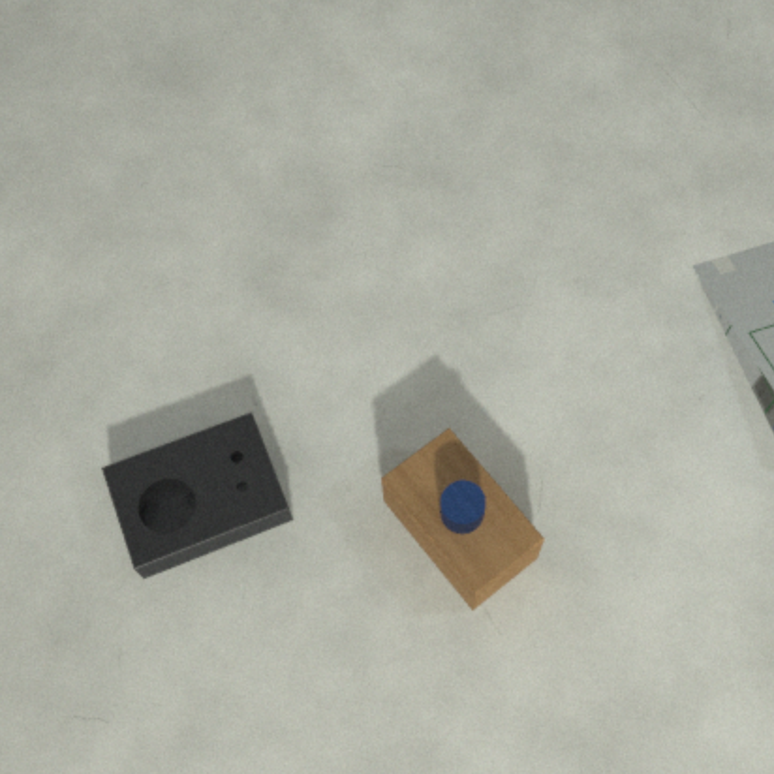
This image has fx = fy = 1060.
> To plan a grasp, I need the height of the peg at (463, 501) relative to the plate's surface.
about 16 mm
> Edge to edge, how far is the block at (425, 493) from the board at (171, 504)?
about 44 mm
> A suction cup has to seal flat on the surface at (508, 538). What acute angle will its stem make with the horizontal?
about 90 degrees
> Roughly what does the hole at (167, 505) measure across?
about 26 mm
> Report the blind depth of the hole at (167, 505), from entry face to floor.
about 11 mm
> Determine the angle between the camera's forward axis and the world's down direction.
about 24 degrees
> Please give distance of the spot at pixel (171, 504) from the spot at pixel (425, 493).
about 123 mm
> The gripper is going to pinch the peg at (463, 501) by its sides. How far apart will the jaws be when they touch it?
about 20 mm
